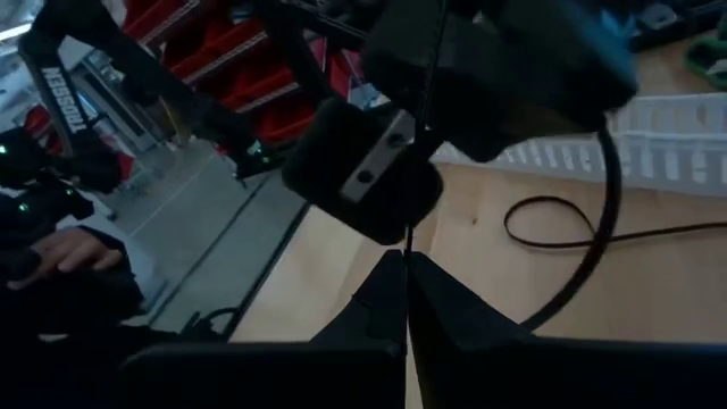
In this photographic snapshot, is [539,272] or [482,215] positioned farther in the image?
[482,215]

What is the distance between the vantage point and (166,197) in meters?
3.580

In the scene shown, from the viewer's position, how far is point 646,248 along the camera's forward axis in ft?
0.789

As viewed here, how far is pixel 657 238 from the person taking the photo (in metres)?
0.242

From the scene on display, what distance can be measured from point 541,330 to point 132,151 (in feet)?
14.555

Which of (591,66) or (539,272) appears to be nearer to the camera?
(591,66)

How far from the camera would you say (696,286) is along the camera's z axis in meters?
0.209

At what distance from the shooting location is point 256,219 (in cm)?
236.3

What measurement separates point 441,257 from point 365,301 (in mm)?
264

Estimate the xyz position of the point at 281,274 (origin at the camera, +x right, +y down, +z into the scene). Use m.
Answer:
(-0.096, 0.079, 0.429)

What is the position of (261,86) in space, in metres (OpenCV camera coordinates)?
(-0.625, -0.733, 2.263)

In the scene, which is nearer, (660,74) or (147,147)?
(660,74)

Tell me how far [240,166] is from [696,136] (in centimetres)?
70.2

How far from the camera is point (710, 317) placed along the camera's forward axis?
0.639 feet

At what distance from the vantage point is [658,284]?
220mm

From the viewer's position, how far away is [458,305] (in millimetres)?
72

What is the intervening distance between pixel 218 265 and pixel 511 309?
2.118 metres
